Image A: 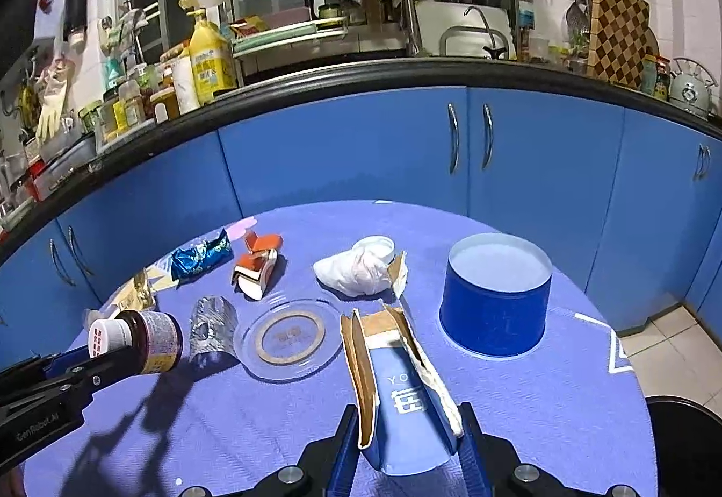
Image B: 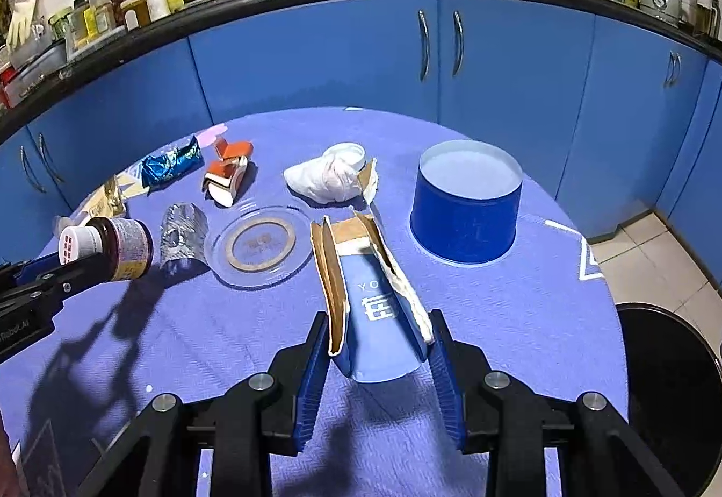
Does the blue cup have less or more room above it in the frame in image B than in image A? less
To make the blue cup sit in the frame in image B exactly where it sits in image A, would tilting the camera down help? no
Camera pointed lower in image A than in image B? no
